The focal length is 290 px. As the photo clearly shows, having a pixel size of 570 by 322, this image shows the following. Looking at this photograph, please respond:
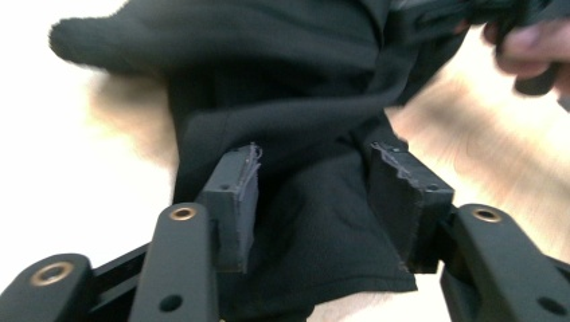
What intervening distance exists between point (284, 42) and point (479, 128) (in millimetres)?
253

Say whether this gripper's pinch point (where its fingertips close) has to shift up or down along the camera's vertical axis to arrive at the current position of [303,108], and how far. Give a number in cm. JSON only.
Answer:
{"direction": "up", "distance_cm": 2.9}

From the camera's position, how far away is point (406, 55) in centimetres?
19.1

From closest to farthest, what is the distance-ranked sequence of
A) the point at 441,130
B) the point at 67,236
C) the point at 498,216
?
the point at 498,216 → the point at 67,236 → the point at 441,130

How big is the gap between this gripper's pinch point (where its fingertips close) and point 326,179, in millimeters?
80

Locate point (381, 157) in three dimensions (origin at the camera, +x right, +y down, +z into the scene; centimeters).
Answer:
(3.2, -0.1, 9.8)

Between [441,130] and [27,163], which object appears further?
[441,130]

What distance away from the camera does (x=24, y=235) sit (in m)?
0.13

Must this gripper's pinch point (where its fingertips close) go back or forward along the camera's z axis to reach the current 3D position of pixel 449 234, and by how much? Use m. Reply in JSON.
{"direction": "back", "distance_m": 0.042}

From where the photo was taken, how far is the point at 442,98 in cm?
30.2

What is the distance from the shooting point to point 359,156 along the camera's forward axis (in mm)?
210

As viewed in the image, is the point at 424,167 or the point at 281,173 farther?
the point at 281,173

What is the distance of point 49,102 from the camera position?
0.16 metres

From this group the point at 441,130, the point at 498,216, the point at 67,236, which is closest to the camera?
the point at 498,216

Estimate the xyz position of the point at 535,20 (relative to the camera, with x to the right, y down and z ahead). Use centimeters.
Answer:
(12.9, -7.2, 14.9)

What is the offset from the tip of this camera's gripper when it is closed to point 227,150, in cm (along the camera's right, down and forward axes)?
(-3.5, -0.6, 1.5)

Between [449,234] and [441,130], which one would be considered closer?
[449,234]

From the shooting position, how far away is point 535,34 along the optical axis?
0.16 metres

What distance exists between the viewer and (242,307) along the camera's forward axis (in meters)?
0.14

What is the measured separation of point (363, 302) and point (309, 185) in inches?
3.01

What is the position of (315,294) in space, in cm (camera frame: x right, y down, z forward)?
(1.6, 7.0, 15.2)

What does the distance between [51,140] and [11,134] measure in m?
0.02

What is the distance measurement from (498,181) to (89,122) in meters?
0.33

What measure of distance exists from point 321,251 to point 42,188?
0.481 feet

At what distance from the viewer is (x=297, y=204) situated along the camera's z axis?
178 millimetres

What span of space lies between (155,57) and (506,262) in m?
0.17

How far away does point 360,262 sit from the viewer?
0.17 metres
